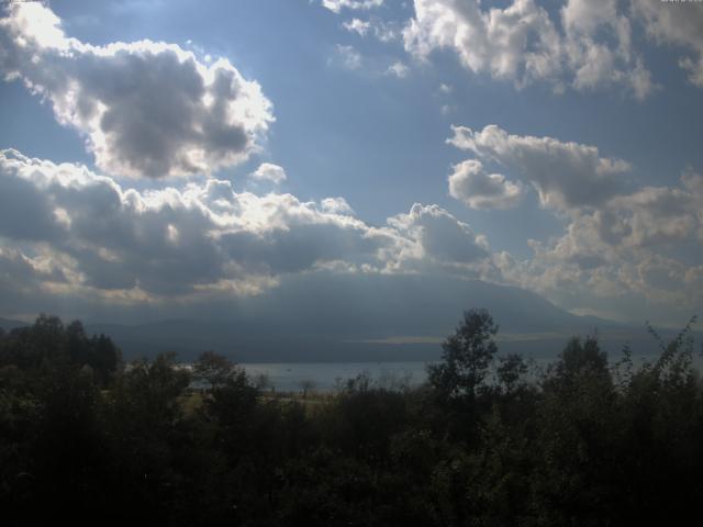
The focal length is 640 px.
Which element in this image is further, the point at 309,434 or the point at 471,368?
the point at 471,368

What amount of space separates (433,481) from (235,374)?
770 inches

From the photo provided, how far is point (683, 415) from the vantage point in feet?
39.1

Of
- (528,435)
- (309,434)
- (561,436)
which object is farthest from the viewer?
(309,434)

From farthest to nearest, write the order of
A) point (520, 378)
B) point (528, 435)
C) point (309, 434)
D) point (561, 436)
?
point (520, 378) > point (309, 434) > point (528, 435) > point (561, 436)

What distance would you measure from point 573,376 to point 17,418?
15495 millimetres

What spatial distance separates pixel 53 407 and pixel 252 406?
43.9 ft

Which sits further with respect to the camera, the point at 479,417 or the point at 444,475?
the point at 479,417

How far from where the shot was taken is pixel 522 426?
14.7m

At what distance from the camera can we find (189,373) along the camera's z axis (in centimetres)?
3189

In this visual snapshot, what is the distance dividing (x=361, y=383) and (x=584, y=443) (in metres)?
24.6

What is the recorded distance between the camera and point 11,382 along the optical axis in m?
23.9

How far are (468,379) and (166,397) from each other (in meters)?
19.6

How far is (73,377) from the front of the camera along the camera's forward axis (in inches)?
607

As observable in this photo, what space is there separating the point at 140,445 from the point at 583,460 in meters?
9.54

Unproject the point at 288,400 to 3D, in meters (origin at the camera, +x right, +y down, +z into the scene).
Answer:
(-3.23, 7.00, 32.78)

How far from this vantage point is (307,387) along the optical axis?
73.5 m

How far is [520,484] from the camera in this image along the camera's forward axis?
12.2 m

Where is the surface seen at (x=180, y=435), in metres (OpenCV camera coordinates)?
(-4.69, 4.72, 17.58)

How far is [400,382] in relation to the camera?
39.2 m

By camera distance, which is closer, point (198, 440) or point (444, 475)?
point (444, 475)

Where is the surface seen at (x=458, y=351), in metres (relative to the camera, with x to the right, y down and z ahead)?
(6.13, 5.06, 36.66)

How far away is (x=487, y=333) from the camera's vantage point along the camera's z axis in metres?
36.8
